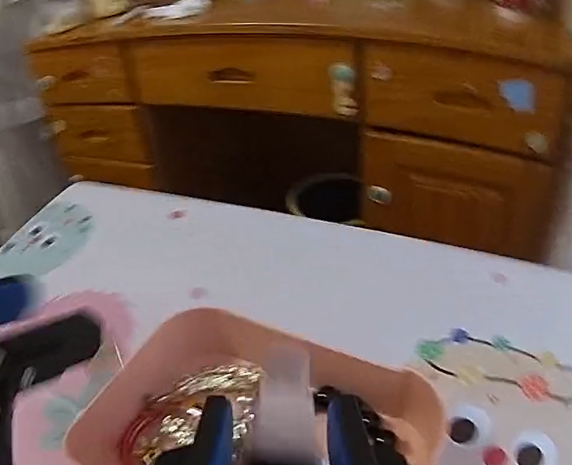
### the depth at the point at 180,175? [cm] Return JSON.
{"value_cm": 117.6}

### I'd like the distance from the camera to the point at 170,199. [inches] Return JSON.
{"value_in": 18.9}

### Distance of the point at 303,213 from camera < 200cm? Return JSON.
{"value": true}

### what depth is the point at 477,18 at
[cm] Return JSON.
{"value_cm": 76.8}

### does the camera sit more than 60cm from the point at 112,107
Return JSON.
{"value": true}

